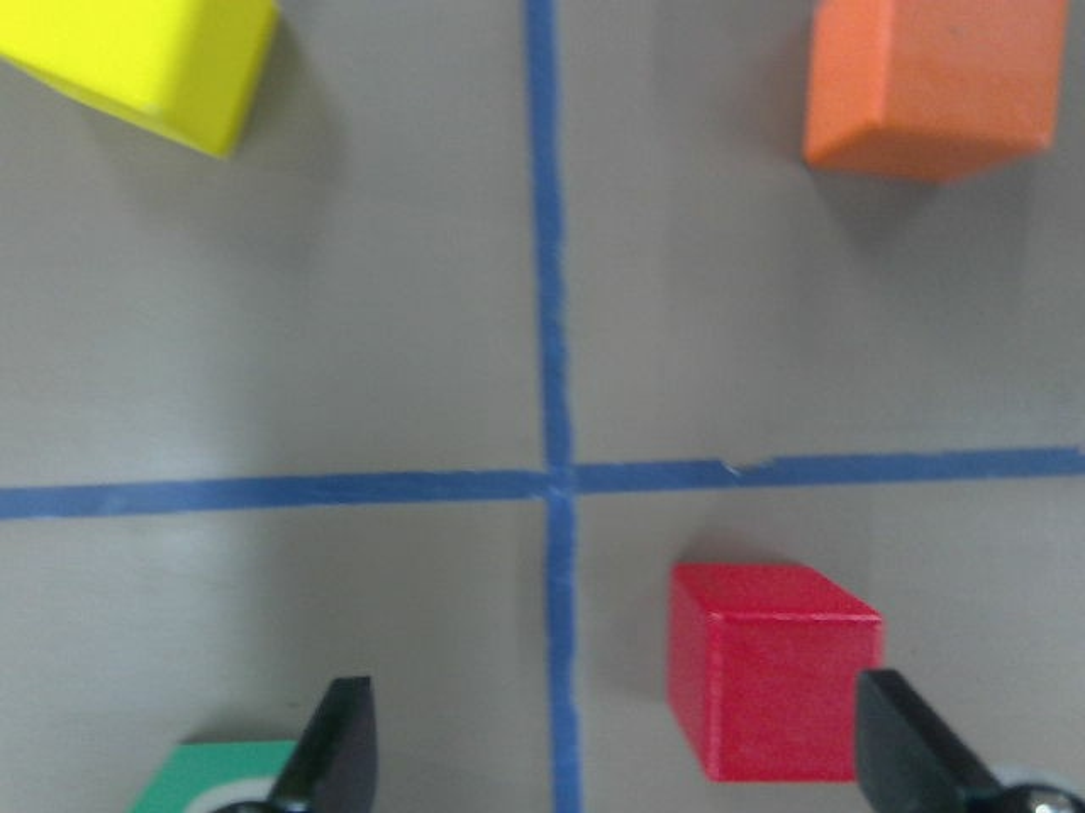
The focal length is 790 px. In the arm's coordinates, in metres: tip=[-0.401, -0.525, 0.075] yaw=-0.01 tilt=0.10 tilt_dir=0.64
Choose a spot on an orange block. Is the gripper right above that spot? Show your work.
Orange block: at (928, 88)
Going straight down, the gripper lands at: (565, 571)
Gap right in the image ≈ 0.090 m
Gap up in the image ≈ 0.136 m
Image right, in the arm's axes = (cos(yaw), sin(yaw)) = (cos(-0.01), sin(-0.01)) = (1.000, -0.010)
Image up, in the arm's axes = (-sin(yaw), cos(yaw)) = (0.010, 1.000)
Move = gap right × image right + gap up × image up = 0.090 × (1.000, -0.010) + 0.136 × (0.010, 1.000) = (0.091, 0.135) m
Target = tip + move = (-0.401, -0.525) + (0.091, 0.135) = (-0.310, -0.390) m
Distance to move = √(0.091² + 0.135²) = 0.163 m
Lined up (within 0.02 m)? 0.163 ≥ 0.02, so no
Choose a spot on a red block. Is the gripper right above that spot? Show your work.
Red block: at (773, 642)
Going straight down, the gripper lands at: (565, 571)
Gap right in the image ≈ 0.051 m
Gap up in the image ≈ -0.008 m
Image right, in the arm's axes = (cos(yaw), sin(yaw)) = (cos(-0.01), sin(-0.01)) = (1.000, -0.010)
Image up, in the arm's axes = (-sin(yaw), cos(yaw)) = (0.010, 1.000)
Move = gap right × image right + gap up × image up = 0.051 × (1.000, -0.010) + (-0.008) × (0.010, 1.000) = (0.051, -0.009) m
Target = tip + move = (-0.401, -0.525) + (0.051, -0.009) = (-0.350, -0.534) m
Distance to move = √(0.051² + (-0.009)²) = 0.052 m
Lined up (within 0.02 m)? 0.052 ≥ 0.02, so no
